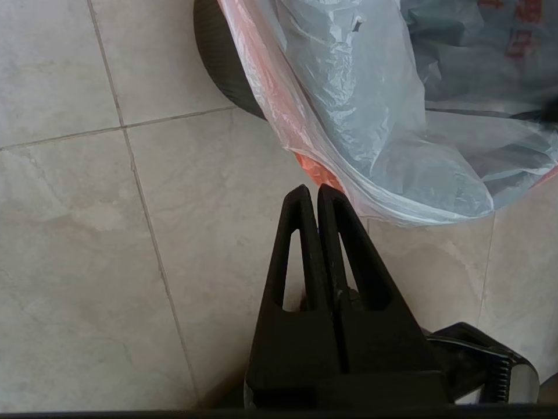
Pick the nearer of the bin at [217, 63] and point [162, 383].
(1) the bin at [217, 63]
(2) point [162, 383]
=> 1
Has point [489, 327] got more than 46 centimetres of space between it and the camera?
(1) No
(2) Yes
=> 2
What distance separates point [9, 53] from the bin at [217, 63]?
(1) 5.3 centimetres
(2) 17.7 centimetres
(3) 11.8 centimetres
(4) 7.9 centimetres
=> 2
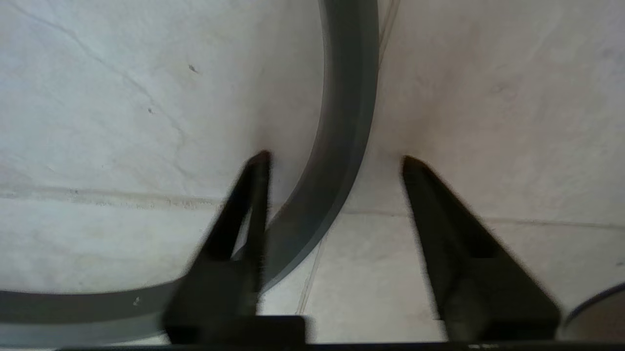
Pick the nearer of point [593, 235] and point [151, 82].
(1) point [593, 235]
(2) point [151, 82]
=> 2
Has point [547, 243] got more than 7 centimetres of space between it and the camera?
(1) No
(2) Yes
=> 2
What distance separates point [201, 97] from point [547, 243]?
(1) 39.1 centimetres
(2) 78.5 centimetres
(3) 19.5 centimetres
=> 3
